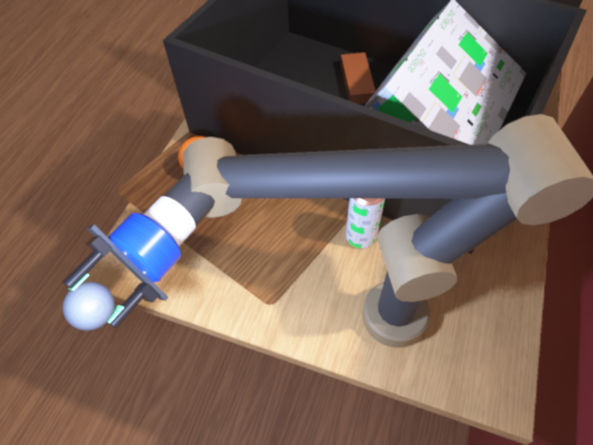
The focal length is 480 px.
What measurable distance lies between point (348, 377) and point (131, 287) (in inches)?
15.14

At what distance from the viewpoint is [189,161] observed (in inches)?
25.48

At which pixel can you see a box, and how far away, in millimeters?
[452, 80], 823 millimeters

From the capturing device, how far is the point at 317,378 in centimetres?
144.2

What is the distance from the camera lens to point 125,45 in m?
2.373

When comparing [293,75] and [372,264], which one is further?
[293,75]

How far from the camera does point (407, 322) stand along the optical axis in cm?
70.8

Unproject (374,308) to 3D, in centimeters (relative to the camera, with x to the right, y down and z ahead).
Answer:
(11.8, 13.0, 73.6)

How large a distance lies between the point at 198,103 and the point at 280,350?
1.576ft

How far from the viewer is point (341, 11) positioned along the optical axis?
3.477ft

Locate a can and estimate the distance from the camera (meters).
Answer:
[363,222], 0.764 meters

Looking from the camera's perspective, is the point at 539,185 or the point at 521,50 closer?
the point at 539,185

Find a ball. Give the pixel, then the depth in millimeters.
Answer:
[88, 306], 533 millimeters

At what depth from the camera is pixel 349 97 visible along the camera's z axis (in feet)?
3.344

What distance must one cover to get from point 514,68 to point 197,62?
1.945 ft

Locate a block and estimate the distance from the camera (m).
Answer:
(357, 78), 1.036 m

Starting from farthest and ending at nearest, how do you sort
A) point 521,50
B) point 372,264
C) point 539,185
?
point 521,50, point 372,264, point 539,185

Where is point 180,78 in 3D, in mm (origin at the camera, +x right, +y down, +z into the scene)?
(-213, -263, 876)

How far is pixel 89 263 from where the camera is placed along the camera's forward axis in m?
0.552

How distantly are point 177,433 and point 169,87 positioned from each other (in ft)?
4.893

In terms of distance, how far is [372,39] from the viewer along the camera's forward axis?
1.072 m
